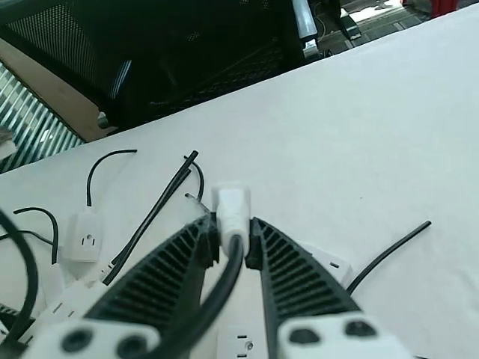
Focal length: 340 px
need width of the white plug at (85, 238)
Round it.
3 cm
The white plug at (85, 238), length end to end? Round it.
5 cm
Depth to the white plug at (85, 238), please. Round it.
34 cm
